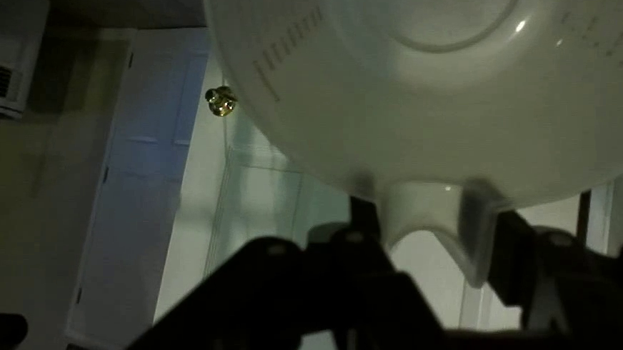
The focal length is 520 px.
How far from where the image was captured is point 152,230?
2.725 meters

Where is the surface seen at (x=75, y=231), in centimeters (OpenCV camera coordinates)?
(-128.2, 30.3, 289.7)

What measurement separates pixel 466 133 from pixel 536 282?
0.076m

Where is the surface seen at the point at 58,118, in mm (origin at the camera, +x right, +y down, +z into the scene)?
(-1439, -325, 3010)

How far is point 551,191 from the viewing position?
0.510ft

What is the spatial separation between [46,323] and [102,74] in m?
1.393

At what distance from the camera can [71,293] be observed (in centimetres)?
286.8

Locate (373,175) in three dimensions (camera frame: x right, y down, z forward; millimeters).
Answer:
(20, 0, 170)

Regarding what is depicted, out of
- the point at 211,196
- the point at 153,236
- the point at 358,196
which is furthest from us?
the point at 153,236

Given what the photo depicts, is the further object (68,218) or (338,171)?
(68,218)

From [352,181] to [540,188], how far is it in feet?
0.186

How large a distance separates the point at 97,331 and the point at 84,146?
998 millimetres

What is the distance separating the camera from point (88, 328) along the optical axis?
2.820 m

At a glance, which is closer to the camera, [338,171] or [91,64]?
[338,171]

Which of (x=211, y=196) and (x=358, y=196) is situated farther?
(x=211, y=196)

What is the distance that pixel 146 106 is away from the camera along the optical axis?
9.191 ft

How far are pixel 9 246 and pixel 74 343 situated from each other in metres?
0.707

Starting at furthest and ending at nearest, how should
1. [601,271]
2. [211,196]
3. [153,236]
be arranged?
[153,236], [211,196], [601,271]

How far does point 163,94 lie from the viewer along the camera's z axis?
2763 millimetres

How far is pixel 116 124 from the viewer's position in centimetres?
286.5

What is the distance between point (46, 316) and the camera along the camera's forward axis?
2.913 metres

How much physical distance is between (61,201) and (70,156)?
0.253m

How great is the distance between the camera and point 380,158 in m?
0.173
